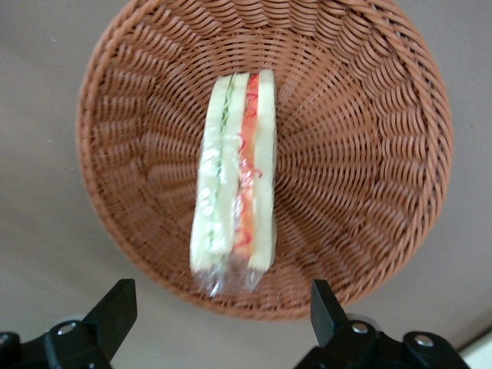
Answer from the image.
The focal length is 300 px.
**Along the approach direction, how far must the gripper still advance to reach the round reddish-brown wicker basket at x=369, y=146?**
Close to 0.101 meters.

**Please report the distance between the fingertips and the sandwich at x=232, y=174.**
Around 0.068 meters, I'd say.

**How far should you strafe to line up with the round reddish-brown wicker basket at x=369, y=146?**
Close to 0.115 meters to the right.

